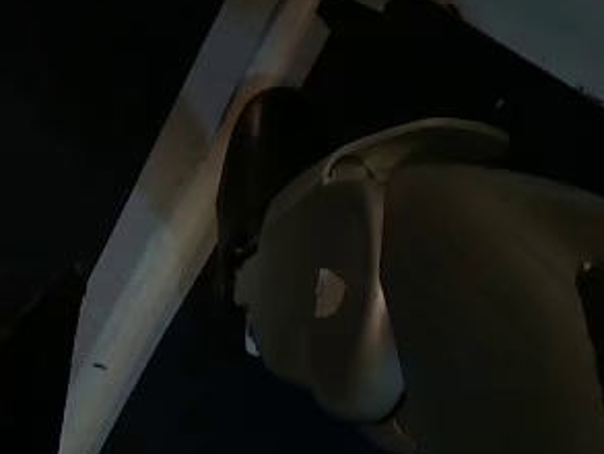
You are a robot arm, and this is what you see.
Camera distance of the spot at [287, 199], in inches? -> roughly 10.3 in
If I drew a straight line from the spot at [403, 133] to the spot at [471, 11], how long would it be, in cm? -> roughly 31.4 cm
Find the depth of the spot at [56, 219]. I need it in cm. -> roughly 50.6 cm
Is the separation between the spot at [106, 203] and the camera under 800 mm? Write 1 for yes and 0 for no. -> 1
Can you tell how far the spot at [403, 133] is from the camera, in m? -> roughly 0.255 m
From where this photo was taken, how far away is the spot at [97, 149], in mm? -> roughly 504 mm
